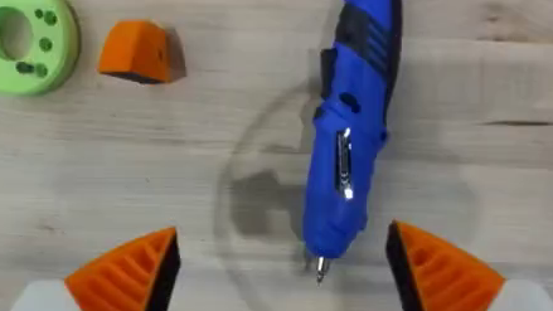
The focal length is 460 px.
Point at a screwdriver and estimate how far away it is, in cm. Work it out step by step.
Pixel: (350, 122)
Opposite edges: (313, 132), (384, 141)
Apparent size = sqrt((384 - 313)^2 + (141 - 132)^2) = 72 px
Actual size: about 5.1 cm
Depth = focal length * actual size / apparent size = 460 * 5.1 / 72 = 32.6 cm
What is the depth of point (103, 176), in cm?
37.9
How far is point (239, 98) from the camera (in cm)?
36.0
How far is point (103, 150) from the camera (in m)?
0.374
